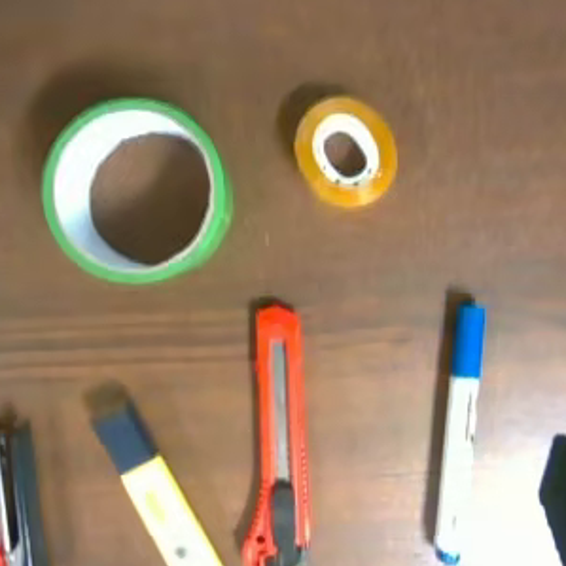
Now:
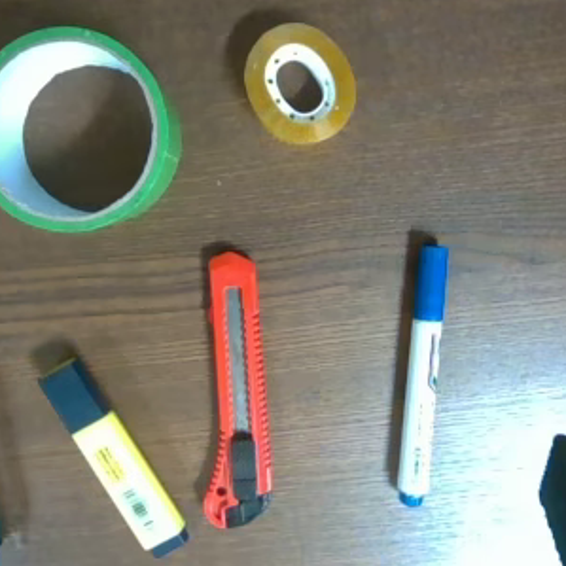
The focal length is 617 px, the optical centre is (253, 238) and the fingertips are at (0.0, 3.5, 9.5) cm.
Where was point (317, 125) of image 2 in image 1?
[360, 190]
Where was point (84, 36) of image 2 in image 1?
[150, 106]
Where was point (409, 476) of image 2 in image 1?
[446, 533]
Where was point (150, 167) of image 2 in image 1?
[206, 226]
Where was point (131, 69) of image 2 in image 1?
[192, 135]
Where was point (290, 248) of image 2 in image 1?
[333, 304]
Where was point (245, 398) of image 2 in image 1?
[286, 448]
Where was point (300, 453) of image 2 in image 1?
[338, 504]
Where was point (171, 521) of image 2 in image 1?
out of view
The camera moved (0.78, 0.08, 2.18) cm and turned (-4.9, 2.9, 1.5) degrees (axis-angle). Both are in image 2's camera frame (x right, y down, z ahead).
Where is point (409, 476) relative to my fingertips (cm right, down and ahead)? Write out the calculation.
In image 1: (446, 533)
Lens distortion: small
With the camera's turn undone = (446, 533) rotated by (4.9, -2.9, -1.5) degrees = (413, 462)
Shift in y = 462 − 476 = -14 px
Pixels from centre = 462 − 238 = 224 px
Depth = (focal length × move down − pixels from centre × move ahead) ÷ shift = (617 × 0.08 − 224 × 2.18) ÷ (-14) = (49.36 − 488.32) ÷ (-14) = -438.96 ÷ (-14) = 31.4 cm
Right of the camera = (x − centre x) × depth ÷ focal length = (409 − 253) × 31.4 ÷ 617 = 7.9 cm
Down from the camera = (y − centre y) × depth ÷ focal length = (476 − 238) × 31.4 ÷ 617 = 12.1 cm
Offset = (right, down, depth) − fingertips = (7.9, 12.1, 31.4) − (0.0, 3.5, 9.5) = (7.9, 8.6, 21.9) cm
Would the fingertips close on that exact spot? no
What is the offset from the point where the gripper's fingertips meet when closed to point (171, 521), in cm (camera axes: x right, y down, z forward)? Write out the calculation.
In image 1: out of view, so can't triangulate
Estimated depth ≈ 32.4 cm
Right of the camera ≈ -4.4 cm
Down from the camera ≈ 15.0 cm
Offset = (right, down, depth) − fingertips = (-4.4, 15.0, 32.4) − (0.0, 3.5, 9.5) = (-4.4, 11.5, 22.9) cm
Would the fingertips close on that exact spot? no
